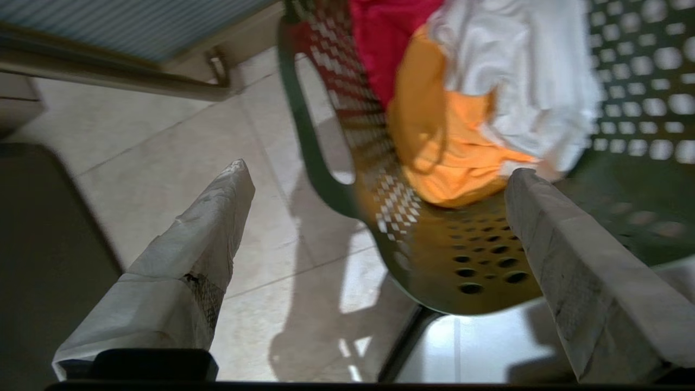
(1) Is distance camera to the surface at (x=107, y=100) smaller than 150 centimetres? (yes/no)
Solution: yes
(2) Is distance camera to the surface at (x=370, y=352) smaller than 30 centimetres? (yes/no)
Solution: no
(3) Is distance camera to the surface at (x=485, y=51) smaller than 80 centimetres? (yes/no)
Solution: yes
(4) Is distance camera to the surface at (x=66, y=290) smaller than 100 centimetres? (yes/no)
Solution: yes
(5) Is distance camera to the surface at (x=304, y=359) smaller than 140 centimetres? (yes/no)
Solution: yes
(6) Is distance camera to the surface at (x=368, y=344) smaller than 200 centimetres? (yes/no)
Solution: yes
